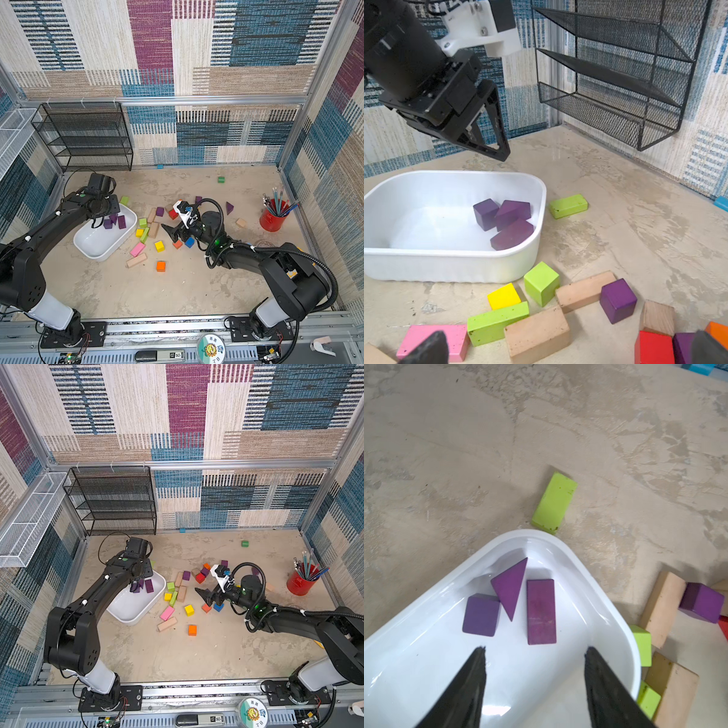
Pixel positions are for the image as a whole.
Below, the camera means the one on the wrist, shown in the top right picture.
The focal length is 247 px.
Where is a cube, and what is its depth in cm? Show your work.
Position in the image: (618, 301)
Edge pixels: (602, 308), (633, 292)
Size in the image = sqrt((633 - 602)**2 + (308 - 292)**2) = 35 px
True size ~ 3.9 cm
Distance from the camera = focal length * true size / size in the image = 247 * 3.9 / 35 = 27.5 cm
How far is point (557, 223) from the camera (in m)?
0.403
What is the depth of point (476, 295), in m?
0.301
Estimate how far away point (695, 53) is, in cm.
40.6
